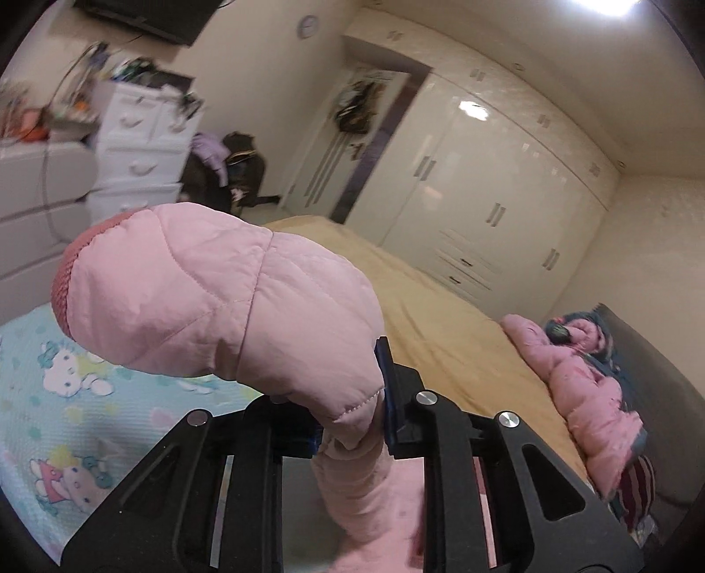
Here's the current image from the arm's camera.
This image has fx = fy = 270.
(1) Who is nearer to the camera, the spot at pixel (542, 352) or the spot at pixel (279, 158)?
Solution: the spot at pixel (542, 352)
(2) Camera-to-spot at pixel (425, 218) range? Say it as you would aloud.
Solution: two thousand three hundred eighty-eight millimetres
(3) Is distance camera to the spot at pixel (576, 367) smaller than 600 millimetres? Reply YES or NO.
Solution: NO
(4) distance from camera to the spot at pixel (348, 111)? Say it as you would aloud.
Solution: two thousand four hundred fifty-three millimetres
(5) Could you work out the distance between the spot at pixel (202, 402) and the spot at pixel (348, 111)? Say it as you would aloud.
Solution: two thousand nine hundred millimetres
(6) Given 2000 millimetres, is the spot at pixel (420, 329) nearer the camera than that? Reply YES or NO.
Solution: YES
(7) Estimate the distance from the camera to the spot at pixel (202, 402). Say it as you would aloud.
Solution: three hundred seven millimetres
